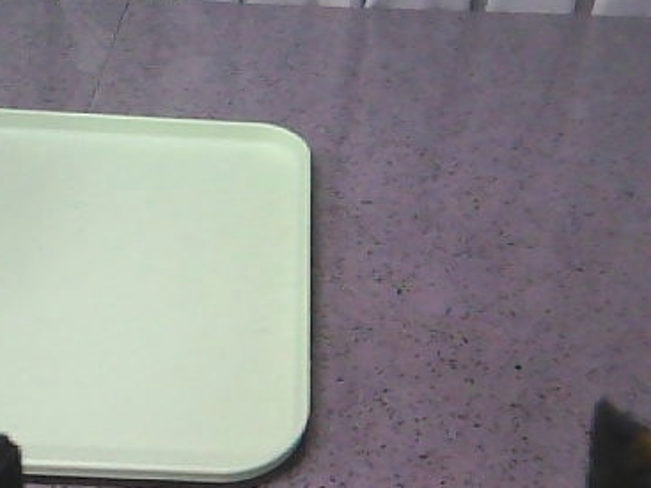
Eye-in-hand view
From where the picture was taken, pixel 506,423 is about 14.6in away.
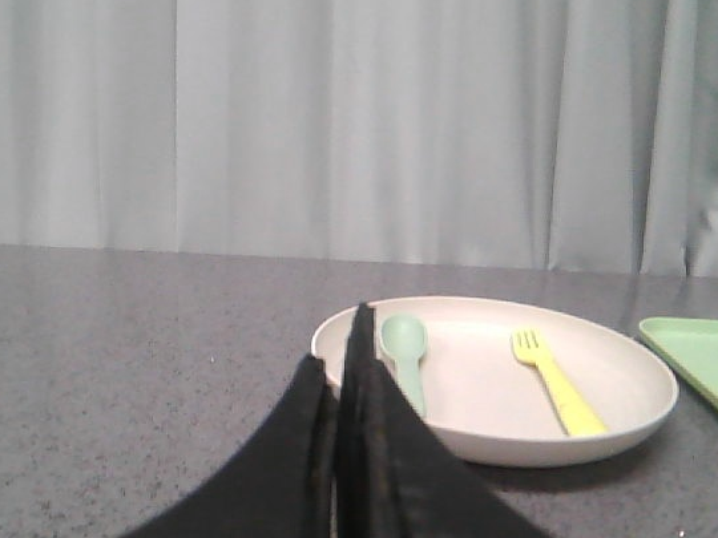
From where the picture was taken, the cream plate @ 614,412 is about 16.2in away.
